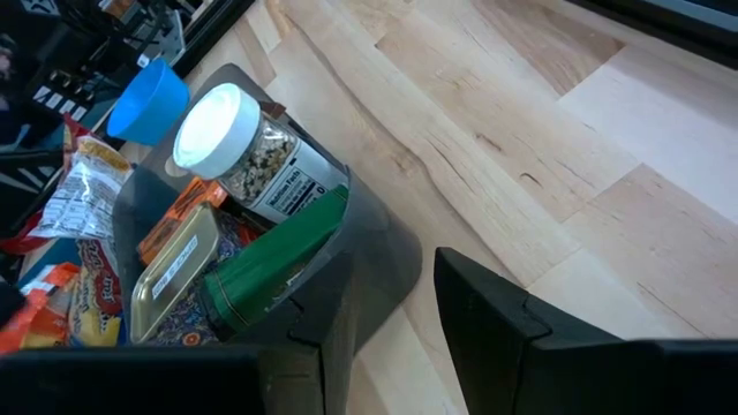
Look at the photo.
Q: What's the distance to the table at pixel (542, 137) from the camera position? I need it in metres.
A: 0.194 meters
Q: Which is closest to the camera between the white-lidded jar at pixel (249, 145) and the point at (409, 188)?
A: the white-lidded jar at pixel (249, 145)
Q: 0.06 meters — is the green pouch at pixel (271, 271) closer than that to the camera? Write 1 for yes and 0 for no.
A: 0
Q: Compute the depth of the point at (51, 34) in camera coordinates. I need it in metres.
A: 0.428 meters
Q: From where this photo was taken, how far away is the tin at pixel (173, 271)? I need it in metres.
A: 0.182 meters
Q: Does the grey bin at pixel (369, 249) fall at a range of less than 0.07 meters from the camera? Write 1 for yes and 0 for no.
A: 0
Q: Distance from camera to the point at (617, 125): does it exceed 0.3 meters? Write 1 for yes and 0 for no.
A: 0
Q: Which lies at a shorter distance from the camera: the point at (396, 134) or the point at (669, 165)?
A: the point at (669, 165)
